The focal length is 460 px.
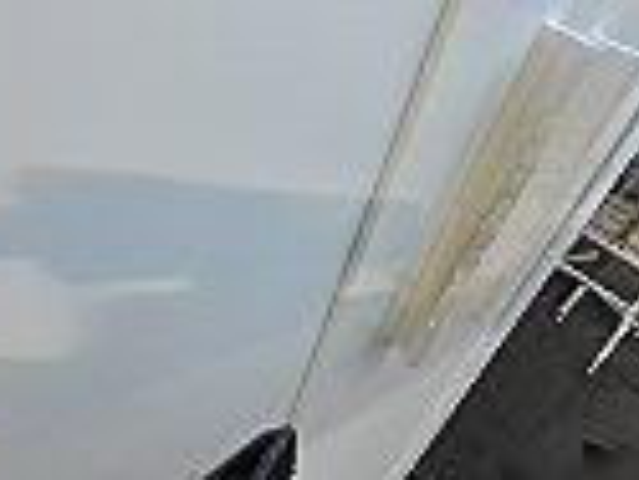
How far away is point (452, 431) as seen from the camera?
1.305 m

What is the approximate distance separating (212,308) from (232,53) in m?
0.106

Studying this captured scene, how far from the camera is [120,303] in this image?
163mm

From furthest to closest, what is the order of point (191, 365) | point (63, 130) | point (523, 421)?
point (523, 421) → point (191, 365) → point (63, 130)

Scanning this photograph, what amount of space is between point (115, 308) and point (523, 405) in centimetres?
155.8

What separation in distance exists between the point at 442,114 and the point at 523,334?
5.701 feet

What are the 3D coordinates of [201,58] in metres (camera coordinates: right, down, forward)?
(-0.032, -0.049, 0.128)

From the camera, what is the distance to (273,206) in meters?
0.181

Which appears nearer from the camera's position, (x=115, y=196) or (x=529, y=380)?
(x=115, y=196)

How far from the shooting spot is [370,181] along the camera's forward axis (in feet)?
0.683

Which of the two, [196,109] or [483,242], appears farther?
[483,242]

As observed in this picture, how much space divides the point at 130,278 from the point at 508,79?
0.191 m

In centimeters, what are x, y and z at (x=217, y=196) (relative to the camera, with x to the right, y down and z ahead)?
(-3.5, -1.5, 16.1)

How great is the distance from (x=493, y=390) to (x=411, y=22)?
152.2 centimetres

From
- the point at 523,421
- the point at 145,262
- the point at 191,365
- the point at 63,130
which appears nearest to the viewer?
the point at 63,130

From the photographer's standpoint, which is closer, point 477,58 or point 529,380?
point 477,58

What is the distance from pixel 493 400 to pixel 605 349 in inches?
24.66

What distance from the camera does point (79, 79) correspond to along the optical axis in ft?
0.370

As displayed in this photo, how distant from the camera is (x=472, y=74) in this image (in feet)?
0.659

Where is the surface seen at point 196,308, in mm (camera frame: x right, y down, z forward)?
(-50, 28, 191)

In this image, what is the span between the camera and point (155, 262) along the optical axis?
0.162 metres

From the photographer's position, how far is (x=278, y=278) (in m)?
0.213

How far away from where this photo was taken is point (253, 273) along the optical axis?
19.9 cm
